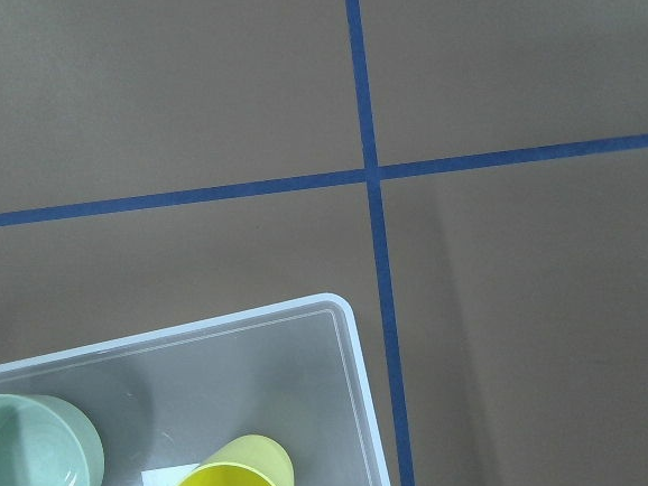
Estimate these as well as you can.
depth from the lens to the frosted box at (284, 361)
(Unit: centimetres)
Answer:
37.8
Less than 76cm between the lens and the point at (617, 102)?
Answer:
yes
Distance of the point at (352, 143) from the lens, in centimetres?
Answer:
38.4
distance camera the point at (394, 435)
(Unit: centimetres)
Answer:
37.2
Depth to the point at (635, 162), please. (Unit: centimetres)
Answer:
37.1
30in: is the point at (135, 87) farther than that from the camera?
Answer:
no
